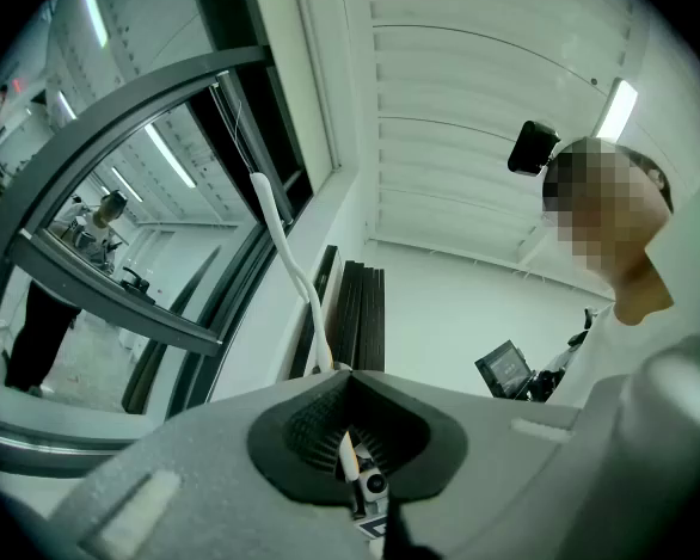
depth of point (326, 211)
Report lengths in millimeters.
1104 millimetres.
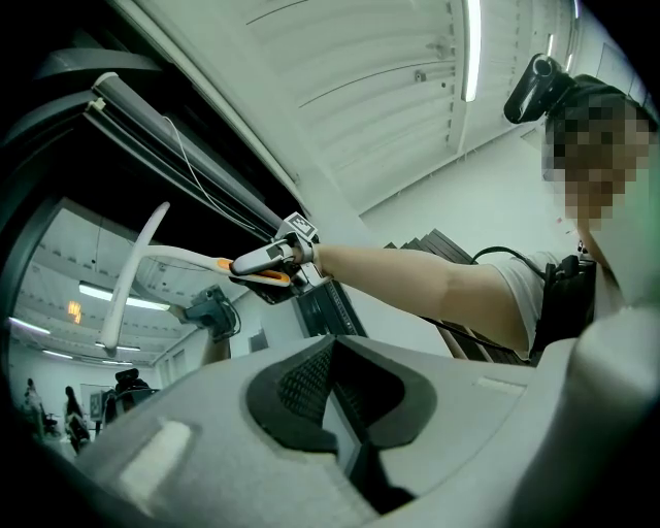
depth of point (367, 146)
Report lengths in millimeters.
1358 millimetres.
